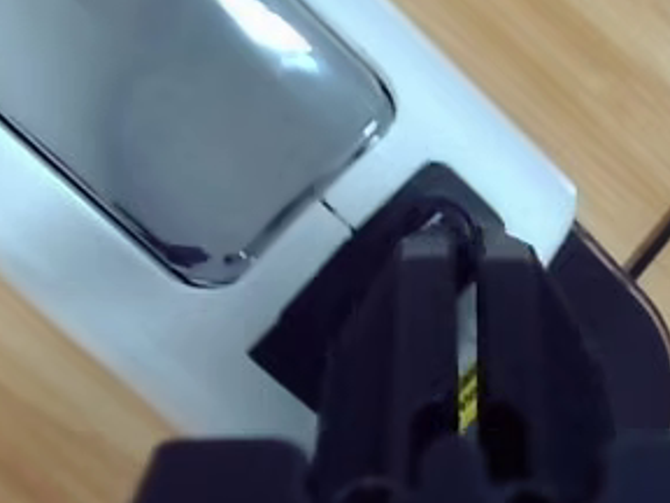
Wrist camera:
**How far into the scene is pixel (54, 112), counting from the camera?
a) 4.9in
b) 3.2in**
a

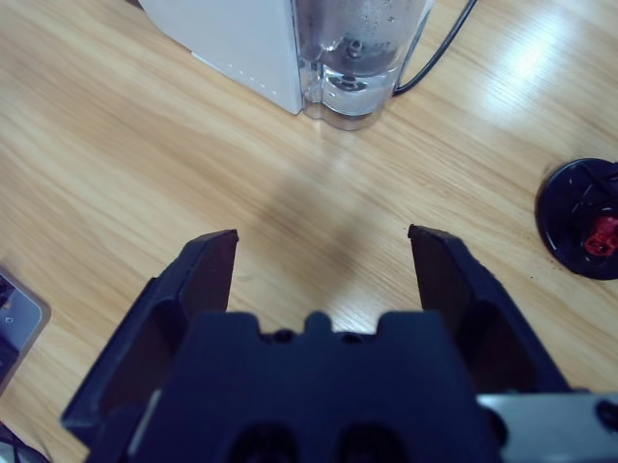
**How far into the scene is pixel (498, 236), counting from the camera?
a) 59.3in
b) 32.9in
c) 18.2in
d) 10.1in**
d

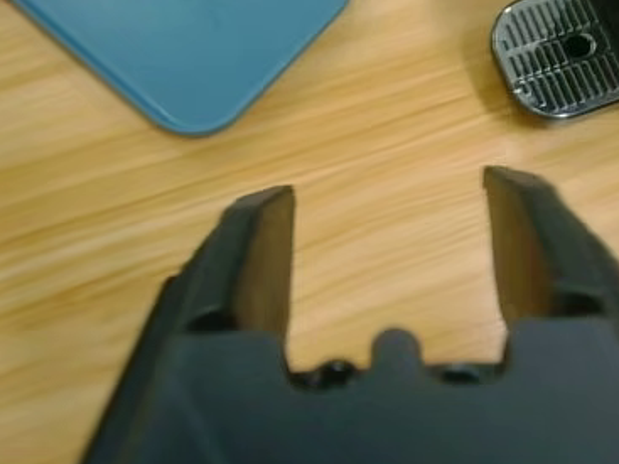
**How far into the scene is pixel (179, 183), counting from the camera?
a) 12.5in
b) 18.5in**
a

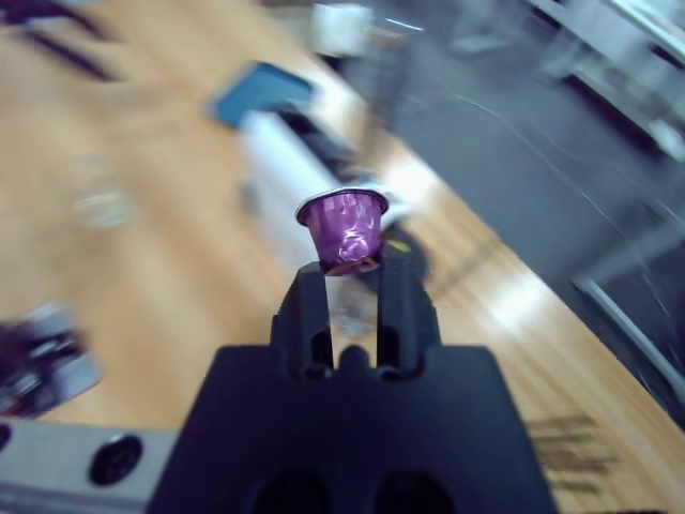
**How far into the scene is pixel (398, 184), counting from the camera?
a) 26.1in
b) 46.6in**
a

